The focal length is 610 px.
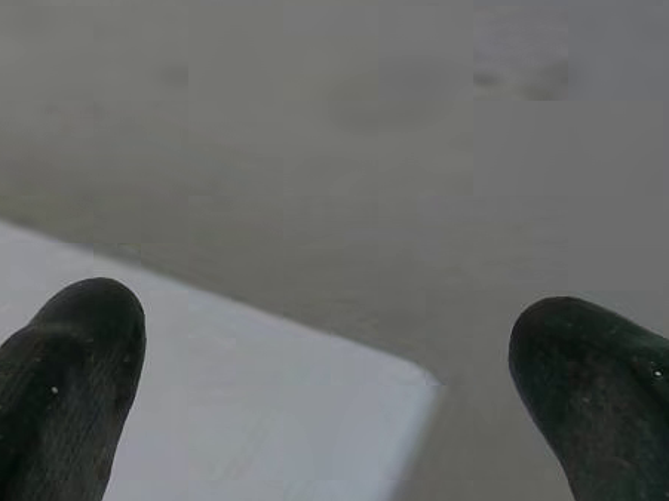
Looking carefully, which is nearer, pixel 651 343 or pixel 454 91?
pixel 651 343

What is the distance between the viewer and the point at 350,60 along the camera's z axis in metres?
0.340

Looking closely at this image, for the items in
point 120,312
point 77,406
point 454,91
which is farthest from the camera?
point 454,91

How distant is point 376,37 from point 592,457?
287mm

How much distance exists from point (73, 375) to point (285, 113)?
0.312 m

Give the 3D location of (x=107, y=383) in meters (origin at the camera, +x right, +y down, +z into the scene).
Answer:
(-0.031, 0.018, 0.081)

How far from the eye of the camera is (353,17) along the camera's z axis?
33.0 cm

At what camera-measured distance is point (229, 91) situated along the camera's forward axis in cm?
37.1

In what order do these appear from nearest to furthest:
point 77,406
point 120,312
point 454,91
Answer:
point 77,406 → point 120,312 → point 454,91

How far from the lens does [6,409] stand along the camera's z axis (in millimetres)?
60

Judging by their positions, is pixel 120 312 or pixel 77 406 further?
pixel 120 312

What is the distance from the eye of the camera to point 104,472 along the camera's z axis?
0.084 meters

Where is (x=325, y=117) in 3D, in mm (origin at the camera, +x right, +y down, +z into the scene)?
(-5, -77, 357)

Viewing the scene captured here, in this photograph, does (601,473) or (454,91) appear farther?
(454,91)

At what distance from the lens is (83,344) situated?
0.243ft

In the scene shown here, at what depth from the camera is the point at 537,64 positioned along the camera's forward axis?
0.313 meters

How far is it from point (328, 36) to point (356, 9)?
0.021 metres

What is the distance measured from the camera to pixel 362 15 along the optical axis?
0.328 m

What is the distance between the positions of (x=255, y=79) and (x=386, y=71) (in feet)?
0.262

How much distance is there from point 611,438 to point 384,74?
0.286 meters

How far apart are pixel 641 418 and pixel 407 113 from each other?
0.286 metres

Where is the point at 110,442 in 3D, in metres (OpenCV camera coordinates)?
(-0.033, 0.028, 0.086)

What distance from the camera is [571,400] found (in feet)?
0.285
